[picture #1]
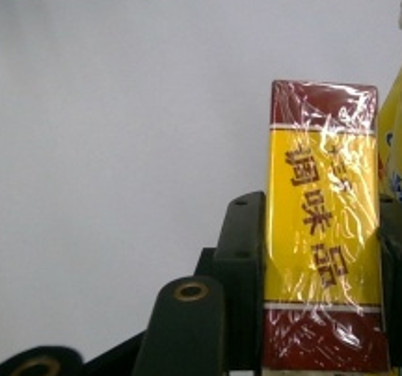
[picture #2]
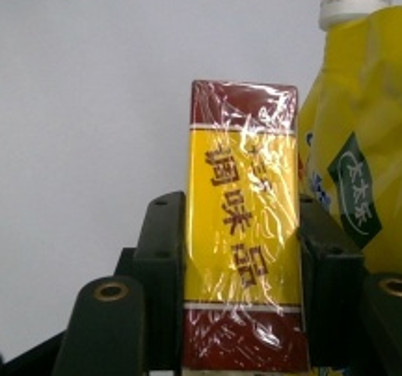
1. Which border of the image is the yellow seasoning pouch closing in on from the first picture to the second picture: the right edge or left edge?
Left edge
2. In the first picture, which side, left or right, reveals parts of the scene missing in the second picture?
Left
